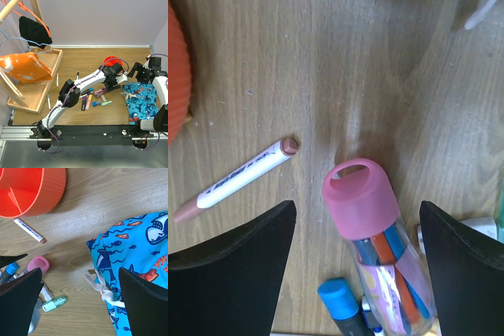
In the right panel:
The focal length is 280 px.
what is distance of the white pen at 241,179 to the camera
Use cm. 19.2
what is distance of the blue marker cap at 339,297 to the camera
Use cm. 22.7
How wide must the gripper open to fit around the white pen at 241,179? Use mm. 13
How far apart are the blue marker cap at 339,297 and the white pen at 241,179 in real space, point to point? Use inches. 4.9
